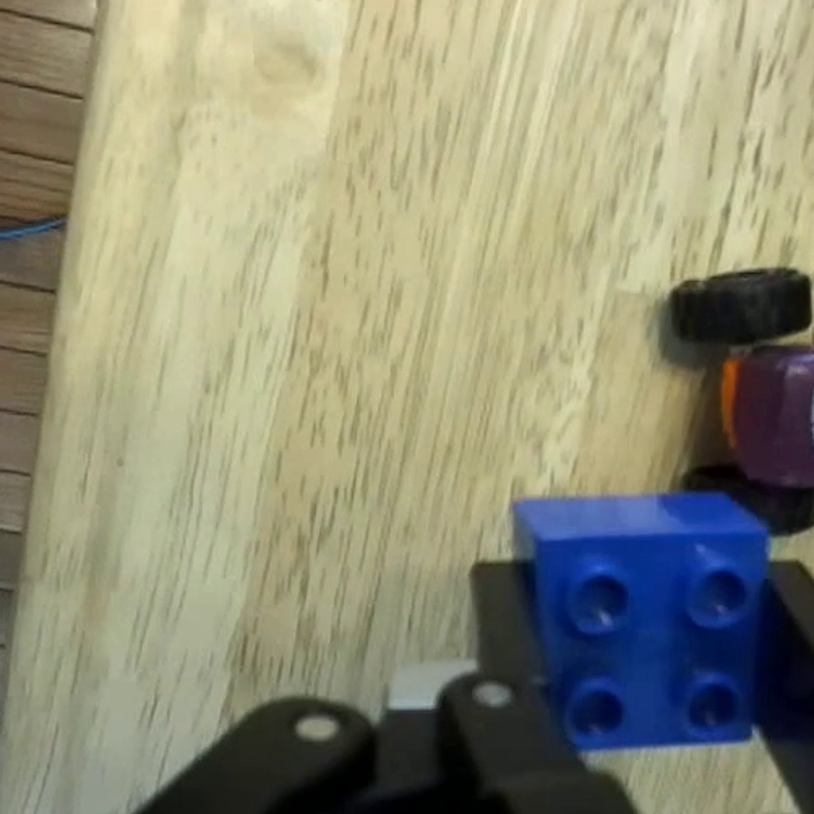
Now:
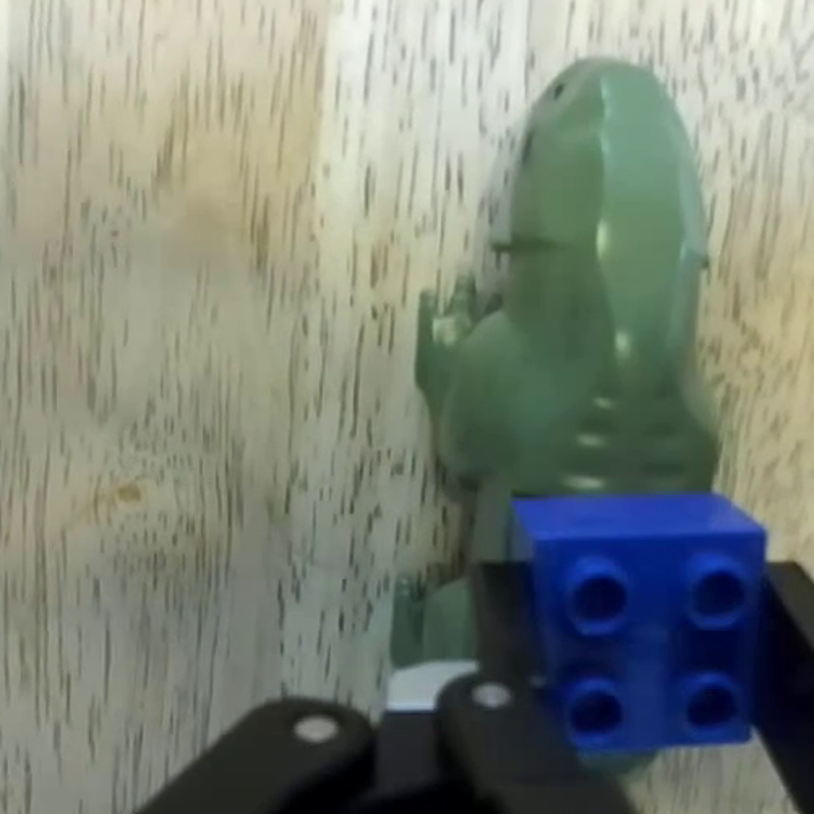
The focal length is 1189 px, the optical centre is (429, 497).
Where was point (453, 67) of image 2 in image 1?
out of view
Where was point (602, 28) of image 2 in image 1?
out of view
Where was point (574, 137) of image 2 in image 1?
out of view
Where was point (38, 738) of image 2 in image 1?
out of view
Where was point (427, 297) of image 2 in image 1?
out of view
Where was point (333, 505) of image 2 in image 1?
out of view
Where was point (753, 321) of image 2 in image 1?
out of view
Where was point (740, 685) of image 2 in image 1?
on the gripper
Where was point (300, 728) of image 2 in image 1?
on the gripper
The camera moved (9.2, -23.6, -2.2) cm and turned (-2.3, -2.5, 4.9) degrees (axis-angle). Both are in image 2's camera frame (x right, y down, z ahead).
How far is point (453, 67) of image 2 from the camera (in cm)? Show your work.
Same point in image 1: out of view, so can't triangulate
Estimated depth ~ 21.0 cm
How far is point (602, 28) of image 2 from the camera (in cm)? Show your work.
Same point in image 1: out of view, so can't triangulate
Estimated depth ~ 21.3 cm
